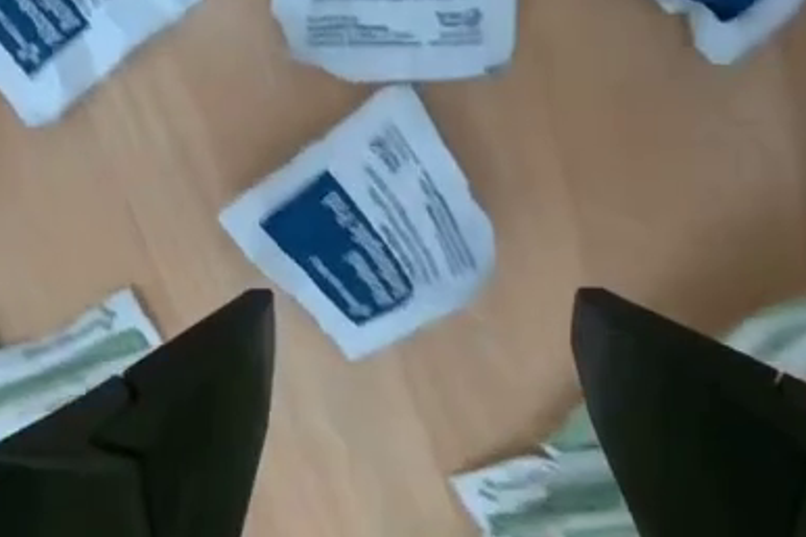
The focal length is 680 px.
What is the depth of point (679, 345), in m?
0.082
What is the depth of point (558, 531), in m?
0.165
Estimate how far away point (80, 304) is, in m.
0.159
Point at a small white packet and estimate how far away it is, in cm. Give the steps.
Position in the image: (360, 226)
Edge pixels: (309, 146), (439, 318)
Apparent size = sqrt((439 - 309)^2 + (318 - 146)^2) = 216 px
Actual size ≈ 4.9 cm
Distance = focal length * actual size / apparent size = 680 * 4.9 / 216 = 15.4 cm
